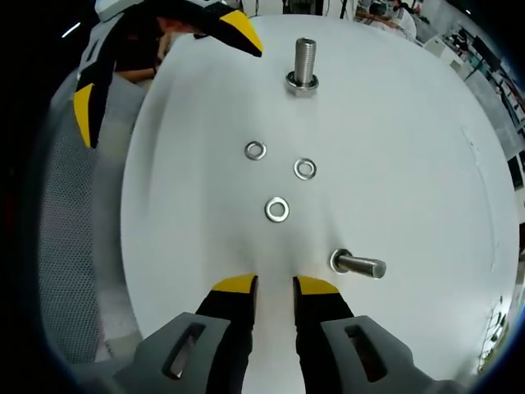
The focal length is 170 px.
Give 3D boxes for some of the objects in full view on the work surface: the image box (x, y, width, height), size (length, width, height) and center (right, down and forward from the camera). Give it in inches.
- silver metal bolt: [329, 249, 57, 29]; [0.8, 0.6, 2.4]; [2.2, 1.7, 3.6] in

